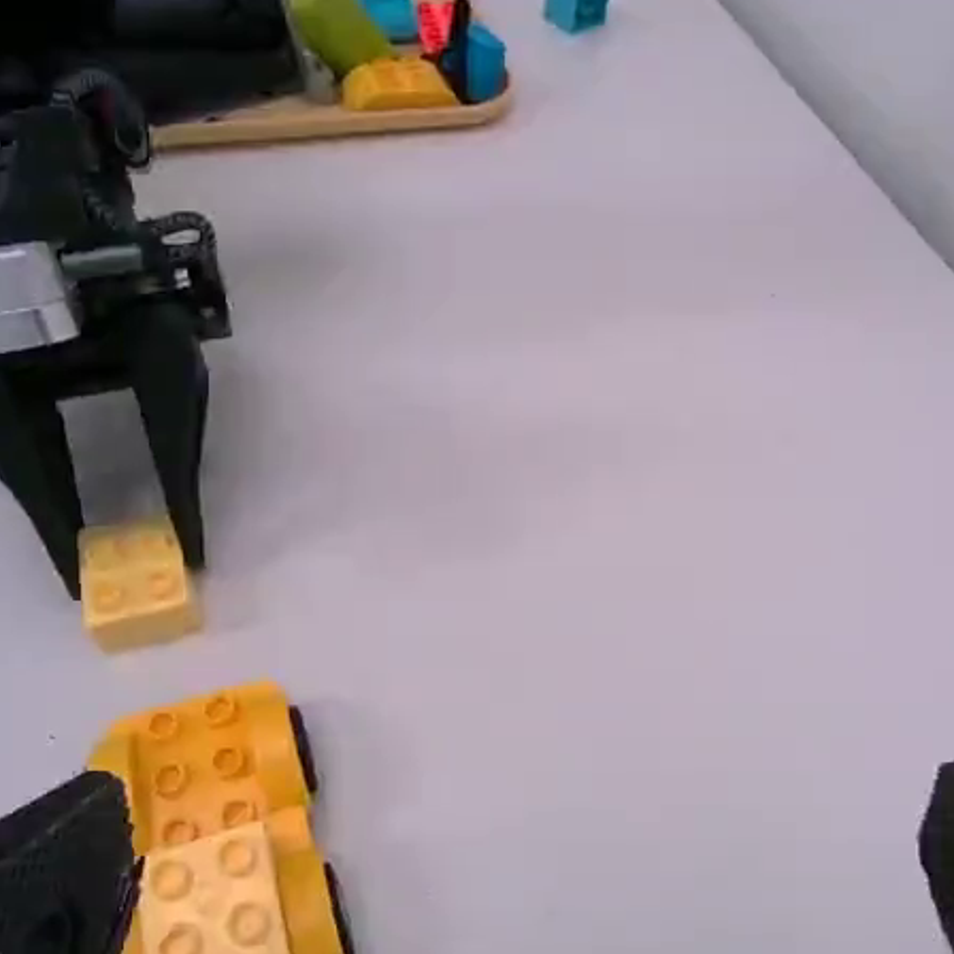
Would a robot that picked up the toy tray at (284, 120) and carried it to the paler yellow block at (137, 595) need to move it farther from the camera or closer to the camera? Closer.
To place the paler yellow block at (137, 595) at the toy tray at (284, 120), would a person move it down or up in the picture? Up.
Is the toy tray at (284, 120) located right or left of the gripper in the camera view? Left.
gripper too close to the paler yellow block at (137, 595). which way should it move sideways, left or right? Right.
